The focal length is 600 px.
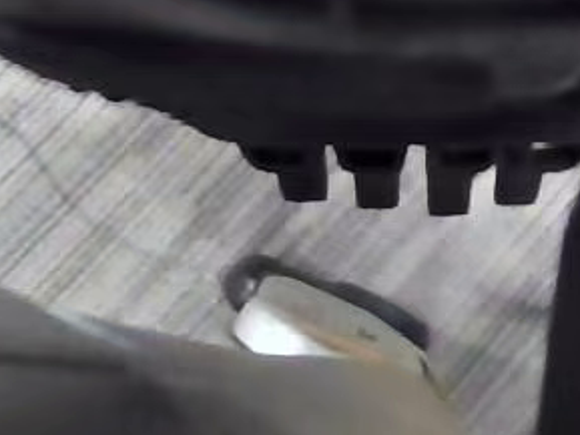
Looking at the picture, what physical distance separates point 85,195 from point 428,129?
1.933 feet

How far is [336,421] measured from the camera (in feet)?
0.406

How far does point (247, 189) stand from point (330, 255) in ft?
0.337

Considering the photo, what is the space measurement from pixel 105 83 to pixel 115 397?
0.039m

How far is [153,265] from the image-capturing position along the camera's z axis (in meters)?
0.620

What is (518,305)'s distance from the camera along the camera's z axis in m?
0.592

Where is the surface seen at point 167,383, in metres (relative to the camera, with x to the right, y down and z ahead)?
(-0.017, 0.024, 0.090)

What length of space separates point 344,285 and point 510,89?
21.76 inches

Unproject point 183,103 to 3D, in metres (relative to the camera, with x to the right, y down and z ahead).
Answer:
(-0.012, -0.013, 0.072)

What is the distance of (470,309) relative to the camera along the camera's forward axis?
595mm

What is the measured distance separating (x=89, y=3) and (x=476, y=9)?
0.109 ft

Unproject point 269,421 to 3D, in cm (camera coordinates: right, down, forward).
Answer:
(-0.3, 3.5, 10.2)

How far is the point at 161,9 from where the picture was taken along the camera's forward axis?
56 millimetres

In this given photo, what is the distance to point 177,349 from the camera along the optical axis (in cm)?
11.4

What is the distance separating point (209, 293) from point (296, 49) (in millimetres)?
572

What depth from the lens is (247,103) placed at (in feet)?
0.230

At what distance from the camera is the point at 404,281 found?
59.7 centimetres

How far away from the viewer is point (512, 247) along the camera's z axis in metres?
0.587
